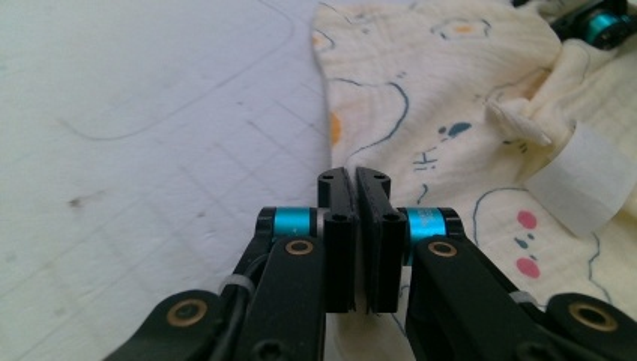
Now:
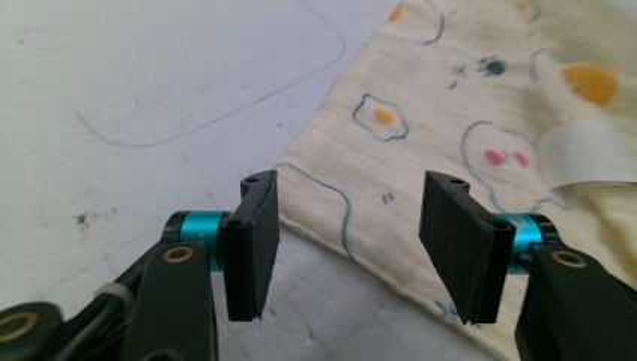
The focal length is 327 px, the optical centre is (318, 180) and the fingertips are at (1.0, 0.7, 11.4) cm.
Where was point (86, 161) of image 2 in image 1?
[73, 157]
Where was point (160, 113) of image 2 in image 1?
[132, 109]
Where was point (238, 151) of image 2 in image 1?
[204, 129]
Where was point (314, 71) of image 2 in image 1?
[267, 53]
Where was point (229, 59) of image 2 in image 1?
[189, 55]
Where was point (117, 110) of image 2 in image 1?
[94, 112]
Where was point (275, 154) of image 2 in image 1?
[237, 127]
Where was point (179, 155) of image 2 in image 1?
[153, 141]
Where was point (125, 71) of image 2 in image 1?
[97, 79]
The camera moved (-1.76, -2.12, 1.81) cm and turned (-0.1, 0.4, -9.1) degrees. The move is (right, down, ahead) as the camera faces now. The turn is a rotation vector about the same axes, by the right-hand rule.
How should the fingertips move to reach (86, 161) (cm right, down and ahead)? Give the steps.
In image 1: (73, 157)
Lens distortion: small
Without the rotation = (73, 157) rotated by (0.1, -0.4, 9.1) degrees = (76, 117)
Shift in y = 117 − 161 = -44 px
Pixels from centre = 117 − 180 = -63 px
Depth = (focal length × move down − pixels from centre × move ahead) / shift = (327 × (-2.12) − (-63) × 1.81) / (-44) = (-693.24 − (-114.03)) / (-44) = -579.21 / (-44) = 13.2 cm
Right of the camera = (x − centre x) × depth / focal length = (86 − 318) × 13.2 / 327 = -9.4 cm
Down from the camera = (y − centre y) × depth / focal length = (161 − 180) × 13.2 / 327 = -0.8 cm
From the fingertips = (right, down, depth) − fingertips = (-9.4, -0.8, 13.2) − (1.0, 0.7, 11.4) = (-10.4, -1.5, 1.8) cm
Between the fingers? no
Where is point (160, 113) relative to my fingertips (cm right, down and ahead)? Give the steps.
In image 1: (132, 109)
Lens distortion: small
Without the rotation = (132, 109) rotated by (0.1, -0.4, 9.1) degrees = (143, 79)
Shift in y = 79 − 113 = -34 px
Pixels from centre = 79 − 180 = -101 px
Depth = (focal length × move down − pixels from centre × move ahead) / shift = (327 × (-2.12) − (-101) × 1.81) / (-34) = (-693.24 − (-182.81)) / (-34) = -510.43 / (-34) = 15.0 cm
Right of the camera = (x − centre x) × depth / focal length = (160 − 318) × 15.0 / 327 = -7.2 cm
Down from the camera = (y − centre y) × depth / focal length = (113 − 180) × 15.0 / 327 = -3.1 cm
From the fingertips = (right, down, depth) − fingertips = (-7.2, -3.1, 15.0) − (1.0, 0.7, 11.4) = (-8.2, -3.8, 3.6) cm
Between the fingers? no
